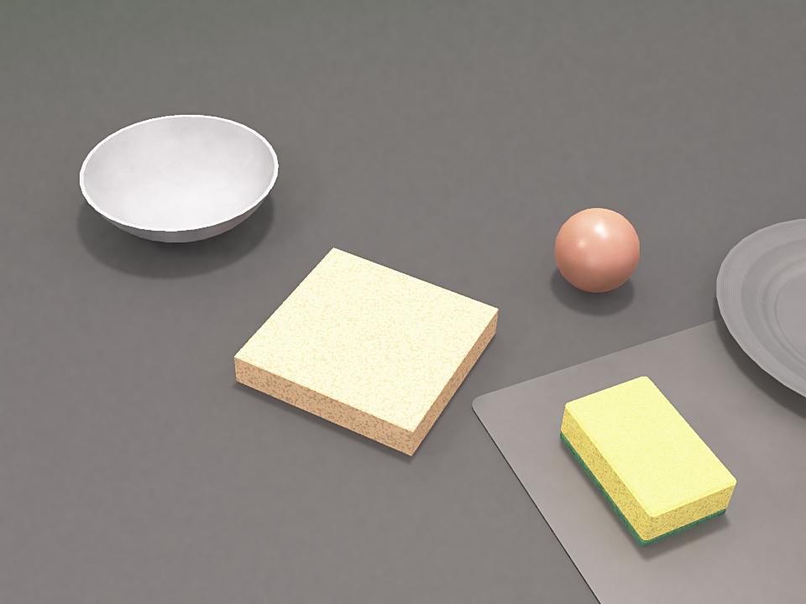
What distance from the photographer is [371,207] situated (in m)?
0.979

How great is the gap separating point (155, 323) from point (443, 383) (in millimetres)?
234

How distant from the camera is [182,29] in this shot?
3.912ft

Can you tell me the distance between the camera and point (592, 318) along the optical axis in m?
0.884

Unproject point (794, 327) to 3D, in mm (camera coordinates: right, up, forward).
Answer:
(304, -20, 874)

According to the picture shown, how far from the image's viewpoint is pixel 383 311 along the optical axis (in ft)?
2.767

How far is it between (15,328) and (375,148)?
1.199 feet

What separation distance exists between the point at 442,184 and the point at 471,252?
3.72 inches

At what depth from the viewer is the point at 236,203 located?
969mm

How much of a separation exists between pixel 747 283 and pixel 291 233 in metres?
0.374

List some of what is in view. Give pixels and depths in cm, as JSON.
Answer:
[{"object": "box", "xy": [368, 349], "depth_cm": 81.4}, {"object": "ball", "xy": [597, 250], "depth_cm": 86.0}]

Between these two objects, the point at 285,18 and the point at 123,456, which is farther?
the point at 285,18

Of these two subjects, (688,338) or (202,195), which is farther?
(202,195)

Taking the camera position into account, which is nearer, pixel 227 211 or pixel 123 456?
pixel 123 456

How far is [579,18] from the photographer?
123.5cm

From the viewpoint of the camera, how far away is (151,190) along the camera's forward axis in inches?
38.60

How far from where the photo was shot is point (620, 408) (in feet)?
2.508

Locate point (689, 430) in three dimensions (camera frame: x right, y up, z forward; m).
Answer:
(0.191, -0.086, 0.752)
